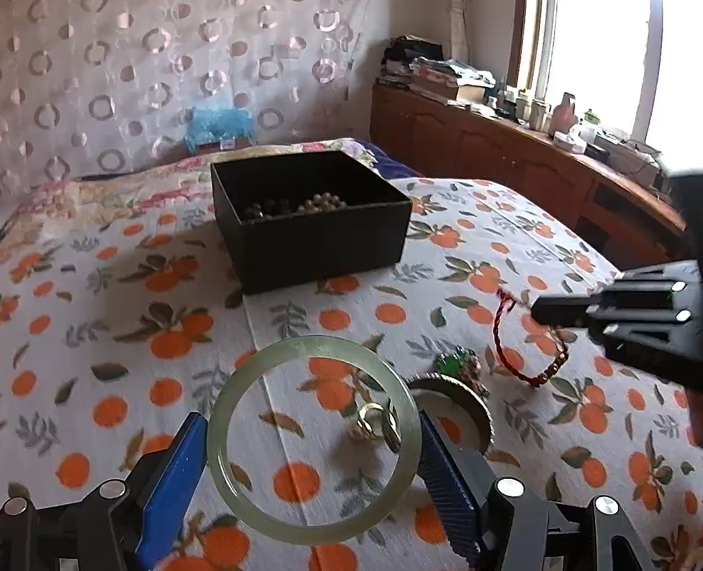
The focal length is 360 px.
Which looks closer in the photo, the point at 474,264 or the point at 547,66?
the point at 474,264

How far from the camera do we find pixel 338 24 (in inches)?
68.22

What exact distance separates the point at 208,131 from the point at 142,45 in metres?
0.657

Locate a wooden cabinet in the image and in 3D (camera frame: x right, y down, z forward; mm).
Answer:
(518, 160), at (723, -546, 1371)

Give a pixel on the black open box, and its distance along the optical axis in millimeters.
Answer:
(313,242), 240 millimeters

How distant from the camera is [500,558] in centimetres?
5.1

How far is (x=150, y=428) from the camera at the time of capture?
153 mm

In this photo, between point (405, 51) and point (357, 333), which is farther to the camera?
point (405, 51)

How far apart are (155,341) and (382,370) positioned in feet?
0.514

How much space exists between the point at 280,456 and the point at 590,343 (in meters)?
0.256

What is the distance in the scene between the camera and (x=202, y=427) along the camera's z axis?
0.333ft

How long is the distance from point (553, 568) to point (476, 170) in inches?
67.30

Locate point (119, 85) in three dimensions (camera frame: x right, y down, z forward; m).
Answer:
(-1.168, -1.111, 1.400)

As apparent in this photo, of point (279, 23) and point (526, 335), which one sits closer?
point (526, 335)

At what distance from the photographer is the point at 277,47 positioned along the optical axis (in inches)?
66.92

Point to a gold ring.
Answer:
[374,424]

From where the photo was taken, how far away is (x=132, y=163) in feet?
5.542

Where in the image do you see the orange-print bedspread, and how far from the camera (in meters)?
[78, 336], 0.191 meters

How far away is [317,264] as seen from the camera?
0.831ft

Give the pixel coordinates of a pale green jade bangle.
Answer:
(313,342)

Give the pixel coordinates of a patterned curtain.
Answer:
(137,72)

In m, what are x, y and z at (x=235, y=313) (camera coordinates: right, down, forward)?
(-0.076, 0.018, 0.228)

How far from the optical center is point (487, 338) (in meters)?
0.239
